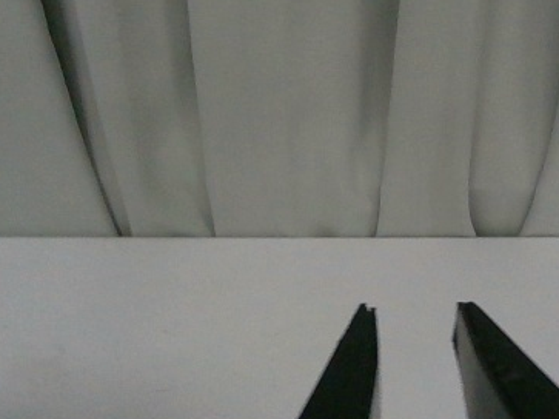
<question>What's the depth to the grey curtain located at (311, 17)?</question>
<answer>about 41.7 centimeters</answer>
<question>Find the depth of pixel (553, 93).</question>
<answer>about 44.2 centimeters</answer>
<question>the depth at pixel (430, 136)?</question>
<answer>about 46.5 centimeters</answer>
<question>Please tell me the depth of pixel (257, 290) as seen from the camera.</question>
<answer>about 51.3 centimeters</answer>
